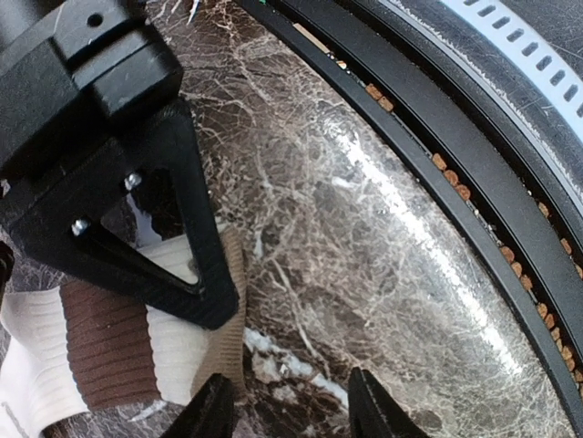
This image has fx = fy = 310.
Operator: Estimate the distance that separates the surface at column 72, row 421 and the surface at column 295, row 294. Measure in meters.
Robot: About 0.162 m, straight-line.
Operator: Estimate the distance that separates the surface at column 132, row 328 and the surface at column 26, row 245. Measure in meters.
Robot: About 0.074 m, straight-line.
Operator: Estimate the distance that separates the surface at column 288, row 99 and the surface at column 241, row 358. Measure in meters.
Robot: About 0.116 m, straight-line.
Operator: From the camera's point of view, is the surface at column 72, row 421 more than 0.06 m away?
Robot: yes
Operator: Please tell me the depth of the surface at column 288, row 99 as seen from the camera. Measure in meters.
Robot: The surface at column 288, row 99 sits about 0.139 m away.
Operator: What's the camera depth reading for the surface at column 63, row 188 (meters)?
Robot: 0.068 m.
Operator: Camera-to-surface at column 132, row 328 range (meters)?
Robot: Roughly 0.127 m.
